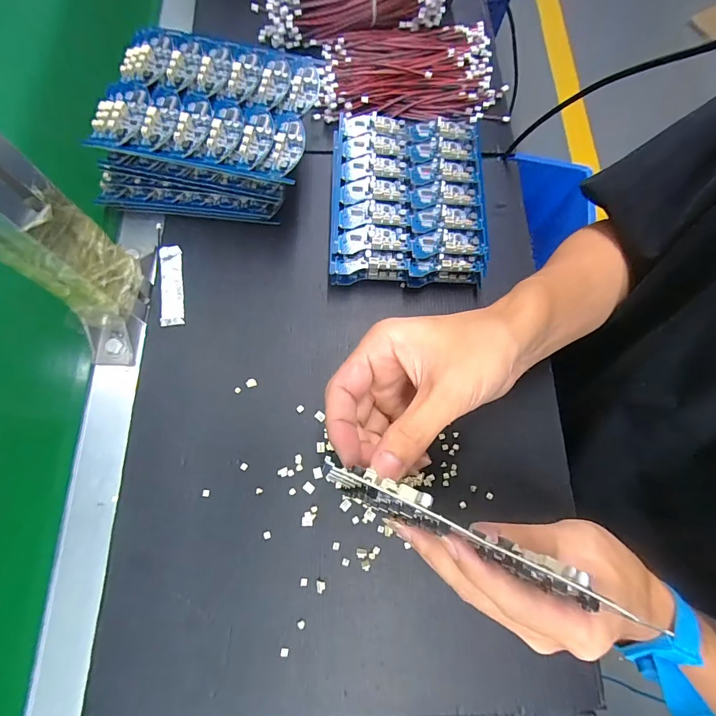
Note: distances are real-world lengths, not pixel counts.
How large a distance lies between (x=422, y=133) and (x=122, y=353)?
34.8 centimetres

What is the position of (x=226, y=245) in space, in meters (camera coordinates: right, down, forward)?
(-0.125, -0.107, 0.361)

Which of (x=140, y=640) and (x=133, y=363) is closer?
(x=140, y=640)

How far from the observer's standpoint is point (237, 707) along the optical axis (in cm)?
26.1

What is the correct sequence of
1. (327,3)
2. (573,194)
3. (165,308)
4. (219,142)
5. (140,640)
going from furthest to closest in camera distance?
(573,194) > (327,3) > (165,308) > (219,142) > (140,640)

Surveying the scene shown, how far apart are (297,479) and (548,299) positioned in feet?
0.741

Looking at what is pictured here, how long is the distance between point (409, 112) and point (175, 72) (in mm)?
236

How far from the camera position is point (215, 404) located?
320mm

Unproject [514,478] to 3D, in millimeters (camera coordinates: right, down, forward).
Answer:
(129, 99, 314)

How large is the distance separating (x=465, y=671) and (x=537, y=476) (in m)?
0.152

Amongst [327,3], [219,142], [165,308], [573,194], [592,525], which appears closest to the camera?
[592,525]

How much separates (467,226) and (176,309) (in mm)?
274

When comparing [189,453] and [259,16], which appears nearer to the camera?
[189,453]

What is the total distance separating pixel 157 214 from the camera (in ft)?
1.205

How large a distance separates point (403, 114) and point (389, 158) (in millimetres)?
99

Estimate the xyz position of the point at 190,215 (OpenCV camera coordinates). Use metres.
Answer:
(-0.161, -0.137, 0.364)

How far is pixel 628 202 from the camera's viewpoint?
0.294 meters

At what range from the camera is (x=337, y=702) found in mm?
266

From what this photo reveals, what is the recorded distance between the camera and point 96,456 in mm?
310

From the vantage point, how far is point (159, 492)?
0.974 ft

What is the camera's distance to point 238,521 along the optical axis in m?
0.294

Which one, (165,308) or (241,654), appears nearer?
(241,654)

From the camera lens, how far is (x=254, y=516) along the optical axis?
29.6 centimetres
